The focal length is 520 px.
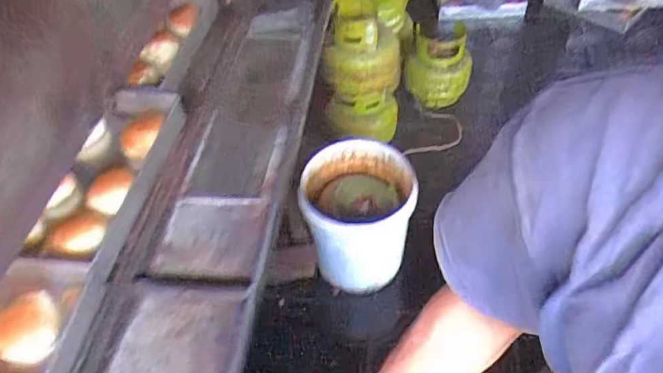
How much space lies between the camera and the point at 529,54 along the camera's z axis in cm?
226.6

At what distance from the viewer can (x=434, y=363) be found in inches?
19.70

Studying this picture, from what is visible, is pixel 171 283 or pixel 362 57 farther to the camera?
pixel 362 57

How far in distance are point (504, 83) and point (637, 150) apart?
82.96 inches

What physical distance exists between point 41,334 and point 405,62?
1.33 metres

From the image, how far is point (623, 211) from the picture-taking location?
0.22m

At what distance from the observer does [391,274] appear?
1.51 meters

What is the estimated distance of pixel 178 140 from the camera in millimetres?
1103

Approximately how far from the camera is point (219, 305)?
2.690 ft

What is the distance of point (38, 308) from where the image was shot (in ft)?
2.64

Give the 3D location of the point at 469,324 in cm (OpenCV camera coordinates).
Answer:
(12.6, 12.6, 47.4)

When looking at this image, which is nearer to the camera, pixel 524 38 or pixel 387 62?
pixel 387 62

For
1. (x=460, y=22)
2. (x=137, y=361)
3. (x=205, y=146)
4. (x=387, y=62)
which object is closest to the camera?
(x=137, y=361)

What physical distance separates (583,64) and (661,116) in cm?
207.3

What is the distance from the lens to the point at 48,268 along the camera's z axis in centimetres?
80.7

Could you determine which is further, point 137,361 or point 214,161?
point 214,161

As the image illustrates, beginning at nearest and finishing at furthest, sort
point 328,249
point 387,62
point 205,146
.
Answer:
1. point 205,146
2. point 328,249
3. point 387,62

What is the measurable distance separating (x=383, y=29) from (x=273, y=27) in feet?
1.08

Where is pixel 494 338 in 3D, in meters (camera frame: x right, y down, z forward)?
(0.148, 0.138, 0.475)

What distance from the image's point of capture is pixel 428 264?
1.50 metres

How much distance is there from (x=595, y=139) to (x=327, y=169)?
120.3 cm

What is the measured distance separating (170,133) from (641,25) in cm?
203.0

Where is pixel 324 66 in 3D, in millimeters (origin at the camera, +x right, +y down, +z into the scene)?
(-19, -315, 1366)
